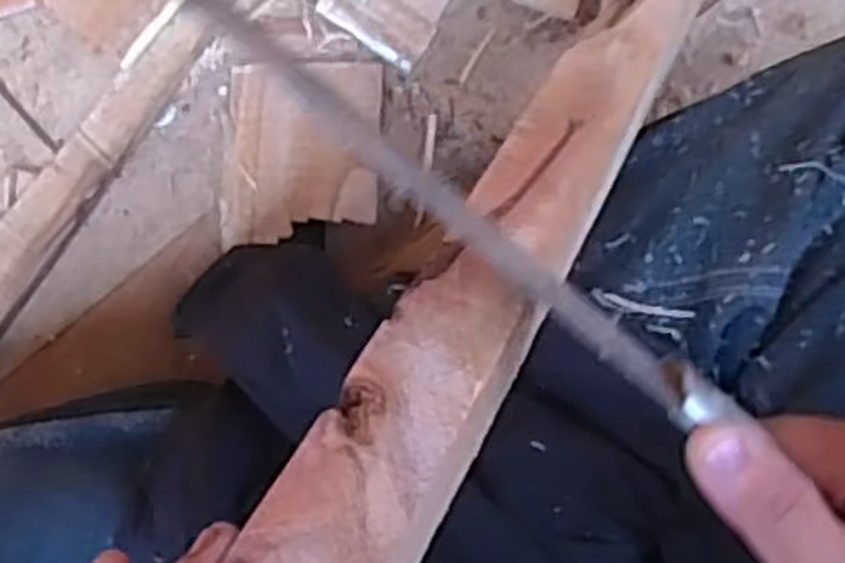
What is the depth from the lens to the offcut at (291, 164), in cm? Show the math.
Opposite edges: (248, 63), (248, 244)
Real span across the line of sight ≈ 9.6 cm
Span in the image = 244 - 63 = 181 px
Focal length ≈ 1020 px
Depth = focal length × real span / span in the image = 1020 × 9.6 / 181 = 54.1 cm
